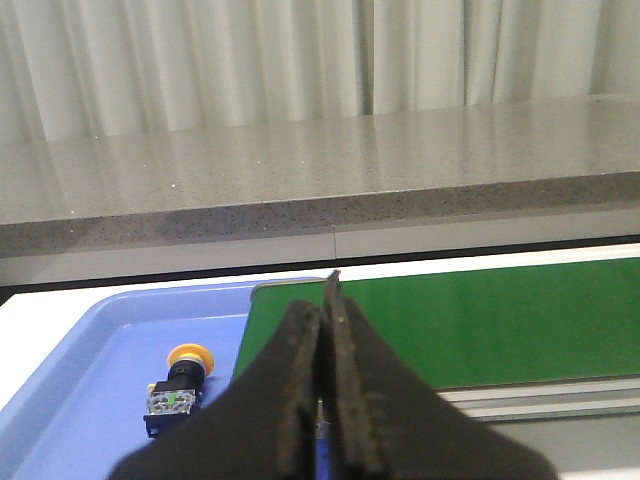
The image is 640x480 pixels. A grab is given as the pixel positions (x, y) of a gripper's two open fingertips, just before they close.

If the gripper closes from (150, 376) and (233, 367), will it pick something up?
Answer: Yes

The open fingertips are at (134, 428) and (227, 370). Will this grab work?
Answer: Yes

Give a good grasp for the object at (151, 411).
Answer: [[141, 404], [217, 397]]

